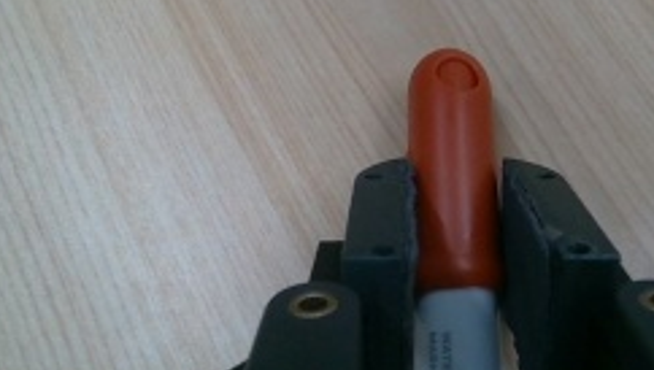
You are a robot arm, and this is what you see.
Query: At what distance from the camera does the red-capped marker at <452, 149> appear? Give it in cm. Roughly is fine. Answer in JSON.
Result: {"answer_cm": 9}
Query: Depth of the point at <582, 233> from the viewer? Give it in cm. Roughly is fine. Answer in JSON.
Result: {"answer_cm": 7}
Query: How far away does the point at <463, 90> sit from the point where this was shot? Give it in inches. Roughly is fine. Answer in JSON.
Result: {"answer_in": 4}
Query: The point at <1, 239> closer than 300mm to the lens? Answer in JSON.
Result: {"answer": true}
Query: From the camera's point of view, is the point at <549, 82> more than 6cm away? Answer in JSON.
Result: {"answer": true}
